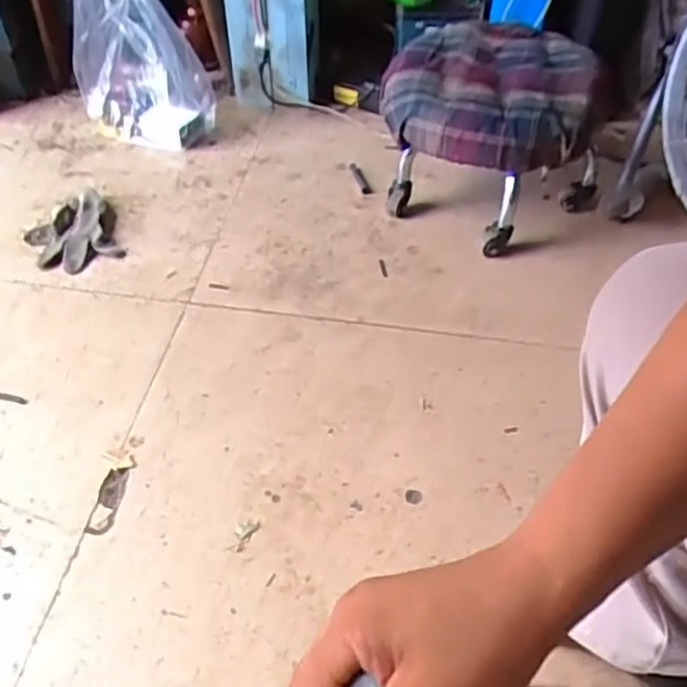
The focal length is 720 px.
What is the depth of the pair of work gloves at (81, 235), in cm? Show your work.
Edges: (24, 240), (109, 208)
Real size ≈ 14.4 cm
Apparent size = sqrt((109 - 24)^2 + (240 - 208)^2) = 91 px
Distance = focal length * real size / apparent size = 720 * 14.4 / 91 = 113.9 cm
